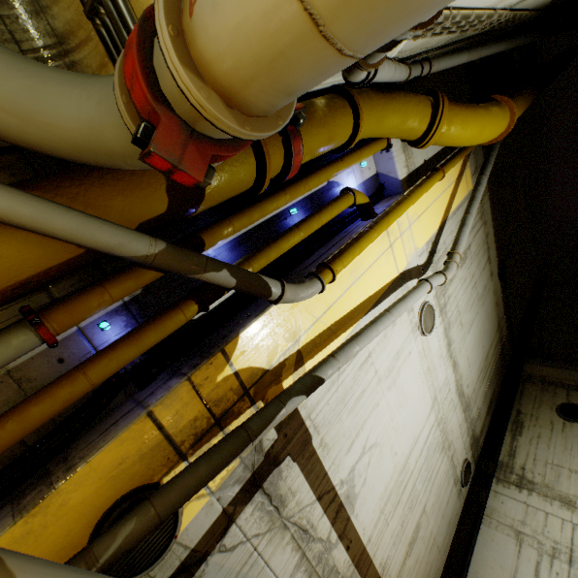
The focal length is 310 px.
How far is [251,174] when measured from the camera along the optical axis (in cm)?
353

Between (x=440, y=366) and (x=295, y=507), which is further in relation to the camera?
(x=440, y=366)

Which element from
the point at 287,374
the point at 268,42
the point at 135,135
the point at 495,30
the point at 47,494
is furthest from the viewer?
the point at 495,30

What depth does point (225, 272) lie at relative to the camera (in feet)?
9.97

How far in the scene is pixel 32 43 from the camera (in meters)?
2.34

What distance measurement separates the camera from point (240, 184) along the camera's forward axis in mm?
3483

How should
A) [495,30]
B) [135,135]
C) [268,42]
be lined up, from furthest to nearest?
1. [495,30]
2. [135,135]
3. [268,42]

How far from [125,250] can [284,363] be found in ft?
8.09

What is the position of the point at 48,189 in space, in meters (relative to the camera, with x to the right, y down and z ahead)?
(-1.74, -0.72, 2.27)

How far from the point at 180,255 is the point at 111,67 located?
1.48 m

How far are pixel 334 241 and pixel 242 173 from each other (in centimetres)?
237

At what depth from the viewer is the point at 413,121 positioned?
5.59m

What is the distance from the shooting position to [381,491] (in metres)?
5.92

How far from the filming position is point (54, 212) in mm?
2119

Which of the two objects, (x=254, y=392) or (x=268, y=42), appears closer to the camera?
(x=268, y=42)

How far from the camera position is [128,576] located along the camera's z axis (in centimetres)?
275

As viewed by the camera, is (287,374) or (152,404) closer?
(152,404)

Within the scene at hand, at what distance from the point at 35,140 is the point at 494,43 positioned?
900 cm

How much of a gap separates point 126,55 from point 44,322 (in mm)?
2038

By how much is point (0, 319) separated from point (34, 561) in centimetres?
184

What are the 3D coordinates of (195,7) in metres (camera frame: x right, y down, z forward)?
(-0.31, -0.92, 1.04)

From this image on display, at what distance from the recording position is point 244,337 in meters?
3.70

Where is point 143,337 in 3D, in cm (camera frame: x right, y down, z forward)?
(-138, 47, 293)
